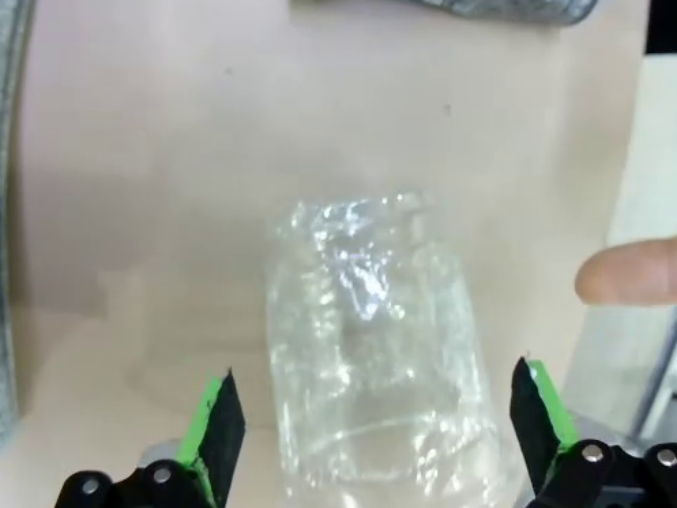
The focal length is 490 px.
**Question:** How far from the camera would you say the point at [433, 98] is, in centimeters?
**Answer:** It's 18.7cm away.

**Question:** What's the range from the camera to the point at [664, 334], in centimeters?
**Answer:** It's about 123.5cm away.

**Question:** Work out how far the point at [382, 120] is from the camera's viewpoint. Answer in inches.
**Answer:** It's about 7.4in away.

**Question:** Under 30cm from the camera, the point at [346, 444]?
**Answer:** yes

